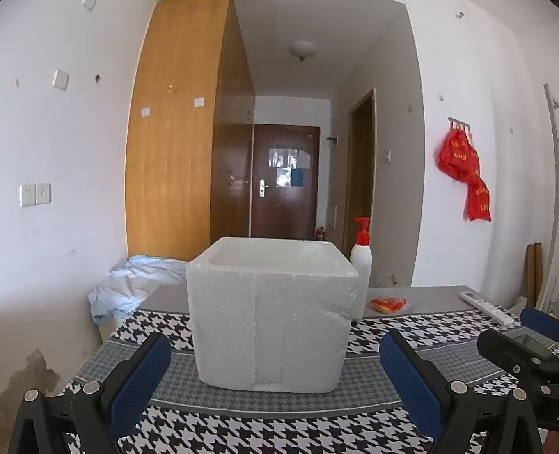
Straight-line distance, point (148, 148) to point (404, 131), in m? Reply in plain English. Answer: Roughly 1.71 meters.
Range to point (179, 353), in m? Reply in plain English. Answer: 0.33 meters.
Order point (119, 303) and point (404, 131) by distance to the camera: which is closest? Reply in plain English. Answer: Closer: point (119, 303)
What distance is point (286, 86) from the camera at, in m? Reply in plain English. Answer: The depth is 3.34 meters.
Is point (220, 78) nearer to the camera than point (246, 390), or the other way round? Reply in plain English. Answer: It looks like point (246, 390) is nearer.
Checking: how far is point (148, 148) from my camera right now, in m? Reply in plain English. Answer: I'd estimate 1.38 meters.
